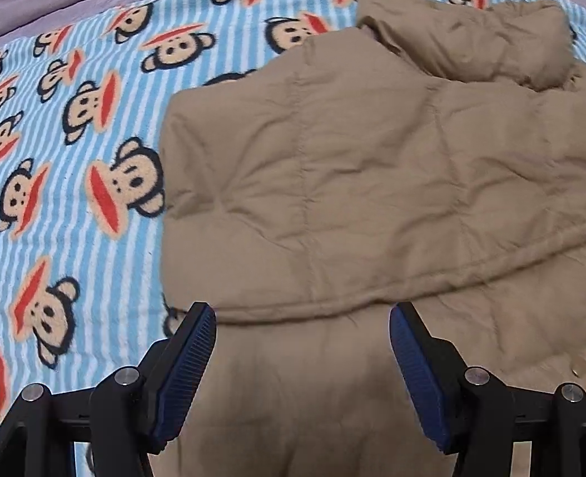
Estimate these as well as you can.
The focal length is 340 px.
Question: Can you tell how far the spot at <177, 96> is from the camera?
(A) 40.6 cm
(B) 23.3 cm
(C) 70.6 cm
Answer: (B) 23.3 cm

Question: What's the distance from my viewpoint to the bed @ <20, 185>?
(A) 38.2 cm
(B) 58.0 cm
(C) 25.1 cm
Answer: (C) 25.1 cm

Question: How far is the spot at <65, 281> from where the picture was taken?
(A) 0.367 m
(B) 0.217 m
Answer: (B) 0.217 m

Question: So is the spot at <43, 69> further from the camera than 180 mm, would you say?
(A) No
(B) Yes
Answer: (B) Yes

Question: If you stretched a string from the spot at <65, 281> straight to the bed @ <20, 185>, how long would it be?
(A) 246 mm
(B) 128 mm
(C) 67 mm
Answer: (B) 128 mm

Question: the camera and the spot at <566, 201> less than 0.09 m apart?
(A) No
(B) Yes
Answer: (A) No

